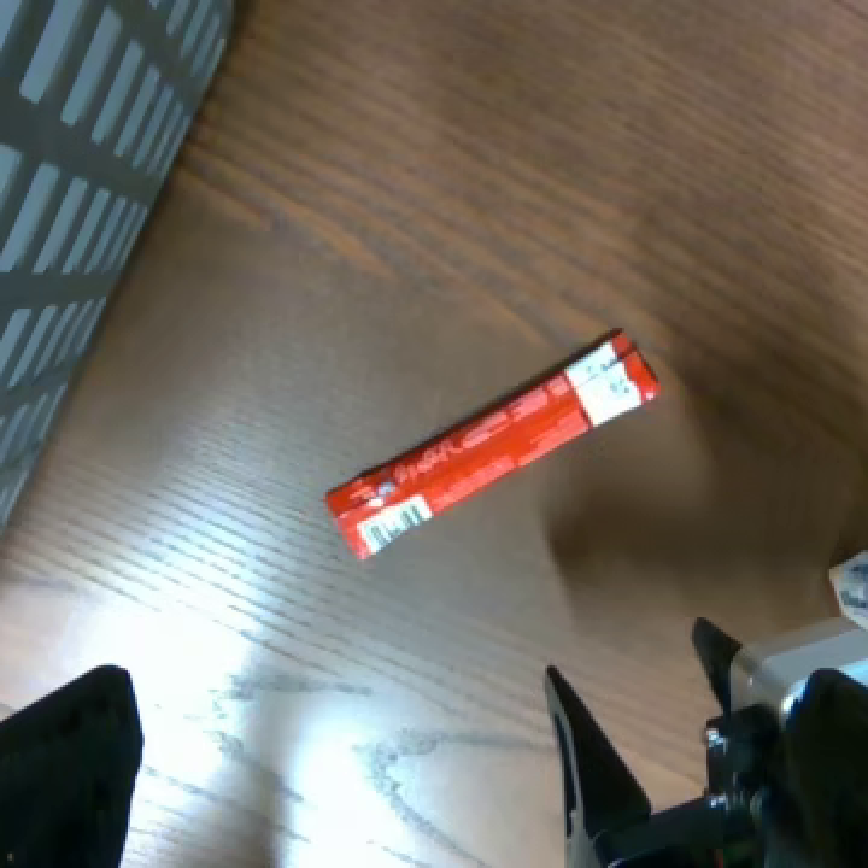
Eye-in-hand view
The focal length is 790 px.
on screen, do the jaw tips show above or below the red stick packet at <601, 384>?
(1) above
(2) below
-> 2
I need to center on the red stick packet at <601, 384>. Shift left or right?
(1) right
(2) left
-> 1
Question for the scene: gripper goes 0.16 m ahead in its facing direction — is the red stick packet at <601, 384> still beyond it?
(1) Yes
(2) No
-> 1
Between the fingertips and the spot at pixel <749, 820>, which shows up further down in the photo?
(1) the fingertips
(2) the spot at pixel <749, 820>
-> 2
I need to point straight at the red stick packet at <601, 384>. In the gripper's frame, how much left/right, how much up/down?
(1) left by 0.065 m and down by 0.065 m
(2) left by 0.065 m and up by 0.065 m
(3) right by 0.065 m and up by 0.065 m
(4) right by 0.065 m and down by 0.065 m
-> 4
